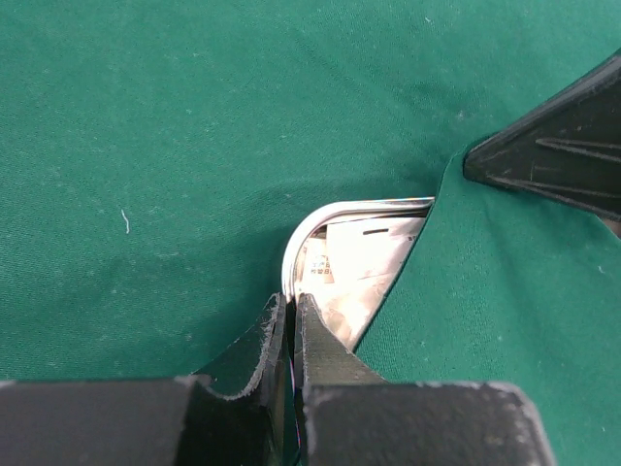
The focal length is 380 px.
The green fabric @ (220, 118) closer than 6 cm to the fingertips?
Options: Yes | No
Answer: No
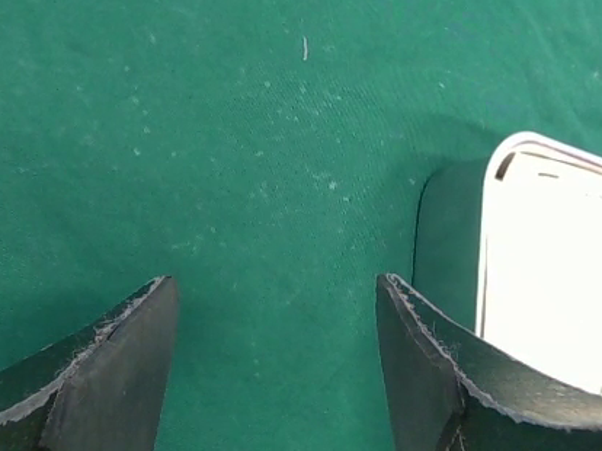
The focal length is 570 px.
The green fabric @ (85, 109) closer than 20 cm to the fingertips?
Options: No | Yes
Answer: Yes
